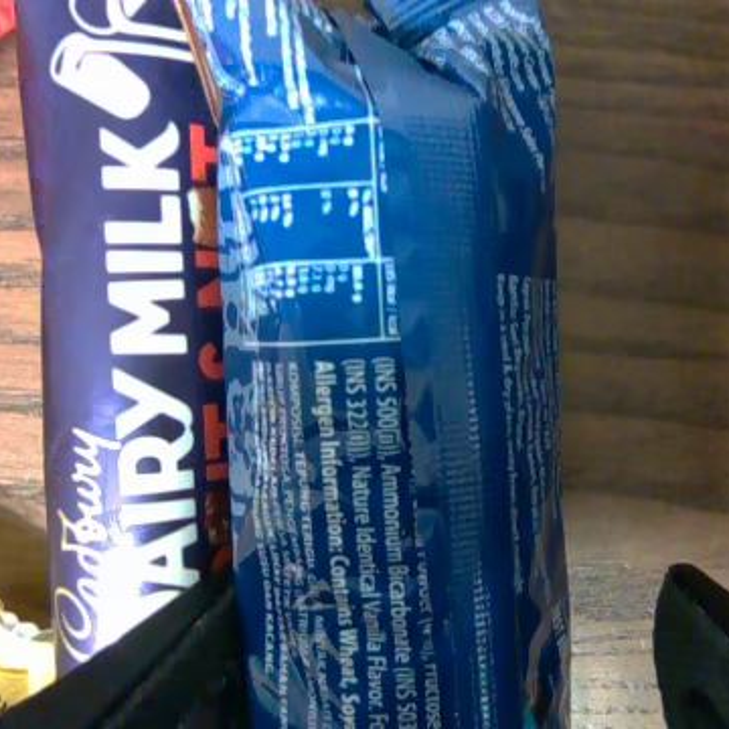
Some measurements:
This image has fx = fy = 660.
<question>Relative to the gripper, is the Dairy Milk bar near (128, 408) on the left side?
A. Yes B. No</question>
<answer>A</answer>
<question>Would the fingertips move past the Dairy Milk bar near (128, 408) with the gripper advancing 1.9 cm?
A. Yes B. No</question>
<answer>A</answer>
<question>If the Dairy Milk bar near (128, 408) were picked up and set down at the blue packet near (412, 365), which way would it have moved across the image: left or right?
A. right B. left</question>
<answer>A</answer>
